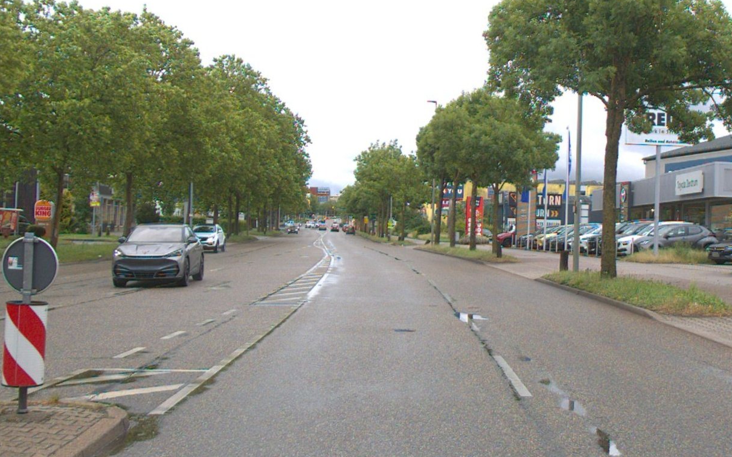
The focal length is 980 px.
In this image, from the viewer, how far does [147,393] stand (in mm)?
9559

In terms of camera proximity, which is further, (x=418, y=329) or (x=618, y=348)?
(x=418, y=329)

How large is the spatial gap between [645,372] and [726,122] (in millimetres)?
15147

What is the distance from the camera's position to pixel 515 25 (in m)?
21.3

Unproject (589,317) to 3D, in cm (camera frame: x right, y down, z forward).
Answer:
(410, 155, 1762)

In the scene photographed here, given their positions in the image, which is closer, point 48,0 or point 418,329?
point 418,329

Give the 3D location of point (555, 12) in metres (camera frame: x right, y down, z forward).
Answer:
(4.34, -4.71, 22.02)

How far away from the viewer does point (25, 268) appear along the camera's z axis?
37071 mm

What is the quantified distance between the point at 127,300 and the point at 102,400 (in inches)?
502

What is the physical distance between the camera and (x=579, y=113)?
96.1ft

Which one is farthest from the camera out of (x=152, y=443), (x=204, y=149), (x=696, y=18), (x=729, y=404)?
(x=204, y=149)

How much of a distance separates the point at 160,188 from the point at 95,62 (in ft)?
99.0

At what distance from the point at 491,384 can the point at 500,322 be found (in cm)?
683

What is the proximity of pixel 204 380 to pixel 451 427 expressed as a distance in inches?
141

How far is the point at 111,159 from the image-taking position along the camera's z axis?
41.4m

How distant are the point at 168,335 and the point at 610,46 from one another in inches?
440

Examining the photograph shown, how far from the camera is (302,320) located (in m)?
17.2

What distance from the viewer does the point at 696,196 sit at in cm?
4783

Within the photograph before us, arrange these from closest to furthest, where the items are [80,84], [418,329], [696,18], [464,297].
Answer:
[418,329] < [696,18] < [464,297] < [80,84]

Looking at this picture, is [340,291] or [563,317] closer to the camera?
[563,317]

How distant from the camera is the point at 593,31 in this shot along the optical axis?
20695 millimetres

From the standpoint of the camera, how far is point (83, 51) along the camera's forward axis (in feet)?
140

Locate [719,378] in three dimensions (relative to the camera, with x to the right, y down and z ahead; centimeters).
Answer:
(383, 155, 1035)
